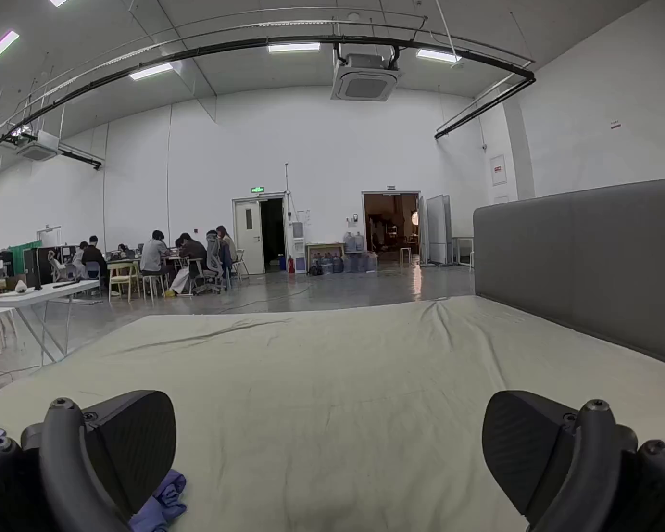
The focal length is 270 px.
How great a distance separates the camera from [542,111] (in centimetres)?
505.6

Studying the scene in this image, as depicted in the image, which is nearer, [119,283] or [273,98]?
[119,283]

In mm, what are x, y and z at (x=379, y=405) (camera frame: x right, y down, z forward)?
(105, 313, 560)

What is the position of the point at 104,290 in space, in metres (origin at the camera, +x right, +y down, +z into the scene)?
(-4.674, 0.536, 4.340)

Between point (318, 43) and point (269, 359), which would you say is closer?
point (269, 359)

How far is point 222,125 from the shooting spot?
6.600 metres

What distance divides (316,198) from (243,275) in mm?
2831

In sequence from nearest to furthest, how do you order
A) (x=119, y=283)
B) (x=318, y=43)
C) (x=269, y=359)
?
(x=269, y=359) → (x=318, y=43) → (x=119, y=283)

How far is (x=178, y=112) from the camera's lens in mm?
6392

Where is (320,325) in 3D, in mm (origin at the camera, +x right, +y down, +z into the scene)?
(-50, 262, 1176)

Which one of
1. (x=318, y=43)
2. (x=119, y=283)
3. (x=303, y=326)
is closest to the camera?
(x=303, y=326)

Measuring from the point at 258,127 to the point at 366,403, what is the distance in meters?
7.694

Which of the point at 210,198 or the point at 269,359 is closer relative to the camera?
the point at 269,359

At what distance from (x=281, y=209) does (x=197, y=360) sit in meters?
6.868

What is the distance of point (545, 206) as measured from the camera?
0.866 metres

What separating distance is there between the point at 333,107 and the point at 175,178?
4.910 metres

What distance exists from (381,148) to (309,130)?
2.050 meters

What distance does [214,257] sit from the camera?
470.5cm

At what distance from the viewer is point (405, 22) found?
3.839 metres

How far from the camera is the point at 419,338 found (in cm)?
93.3

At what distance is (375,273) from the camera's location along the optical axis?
6.221 m

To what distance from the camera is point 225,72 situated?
547.6 cm

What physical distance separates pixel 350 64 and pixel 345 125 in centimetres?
384.2
